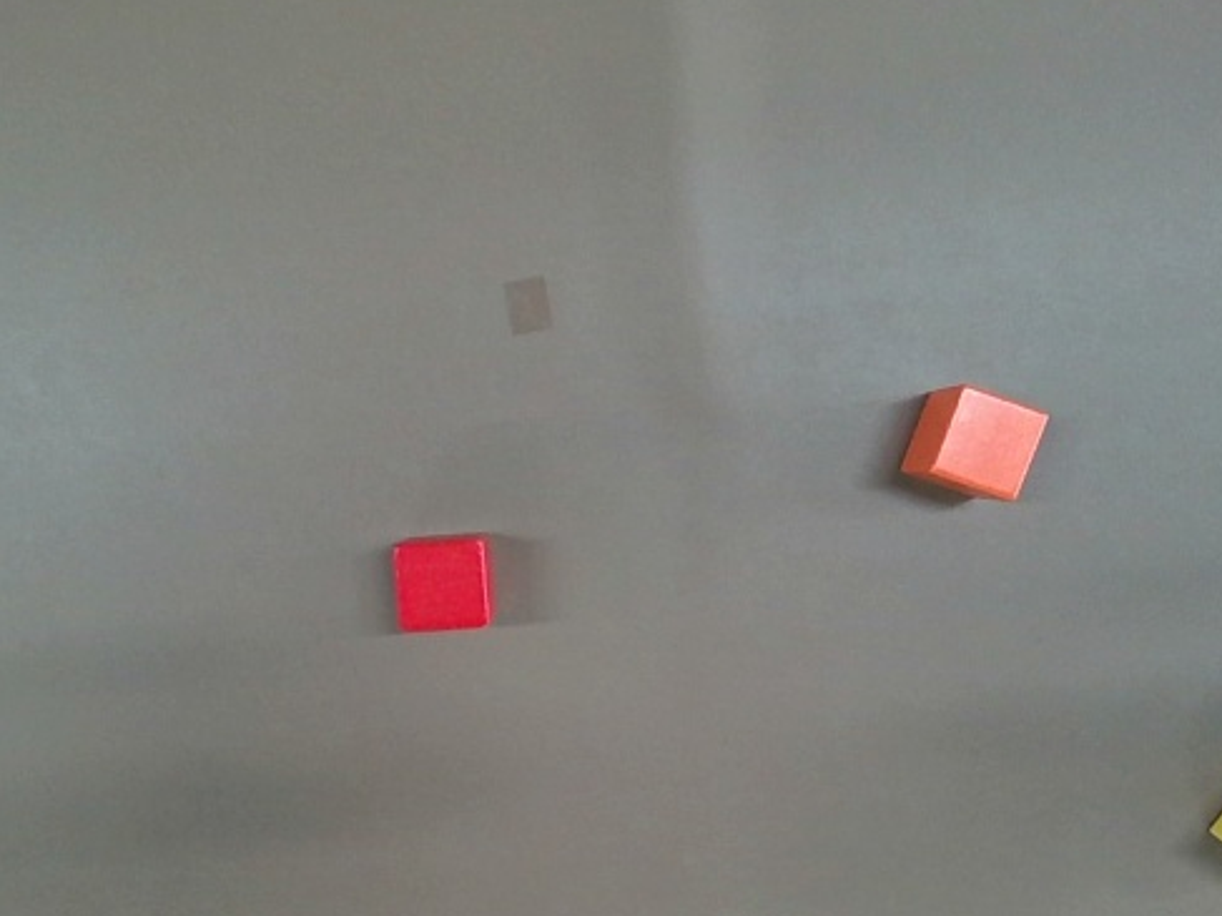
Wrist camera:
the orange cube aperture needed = 65 mm
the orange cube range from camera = 515 mm
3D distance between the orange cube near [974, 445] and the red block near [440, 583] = 295 mm
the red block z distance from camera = 528 mm
